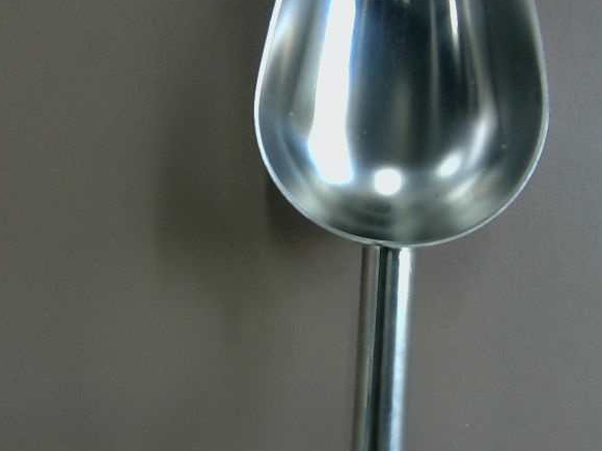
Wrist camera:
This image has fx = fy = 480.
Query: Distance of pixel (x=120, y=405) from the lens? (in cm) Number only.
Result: 22.3
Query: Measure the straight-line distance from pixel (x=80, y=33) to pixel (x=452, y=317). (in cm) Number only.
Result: 20.0
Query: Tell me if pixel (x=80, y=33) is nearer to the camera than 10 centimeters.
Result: No
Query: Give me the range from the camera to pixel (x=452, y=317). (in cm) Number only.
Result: 20.5
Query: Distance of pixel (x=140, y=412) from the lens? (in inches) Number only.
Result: 8.8
